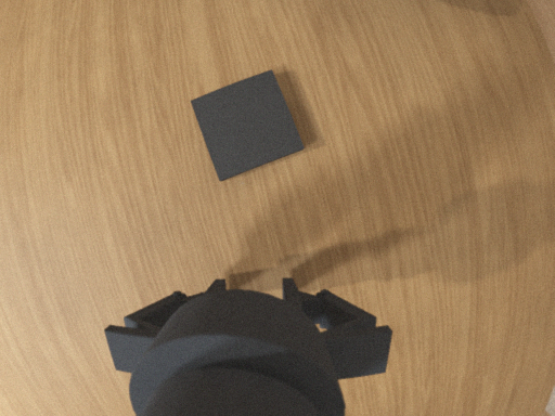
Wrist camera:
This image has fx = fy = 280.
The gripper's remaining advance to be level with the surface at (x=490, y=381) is 0.6 centimeters.
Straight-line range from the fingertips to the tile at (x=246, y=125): 9.8 centimeters.
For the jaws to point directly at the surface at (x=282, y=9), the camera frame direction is up.
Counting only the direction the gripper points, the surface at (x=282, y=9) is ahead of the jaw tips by 0.8 centimeters.
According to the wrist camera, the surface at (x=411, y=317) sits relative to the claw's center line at 3.2 centimeters down.
